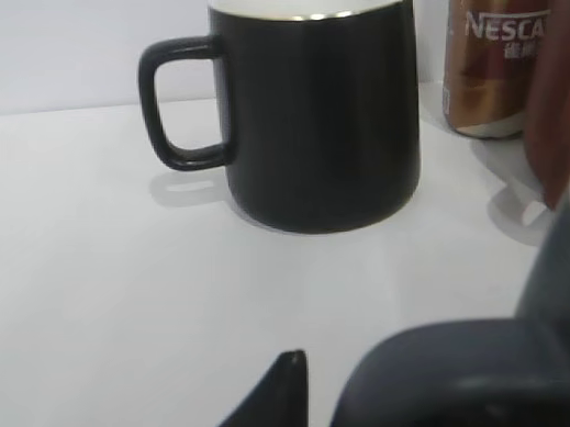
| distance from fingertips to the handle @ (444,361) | 43mm. |
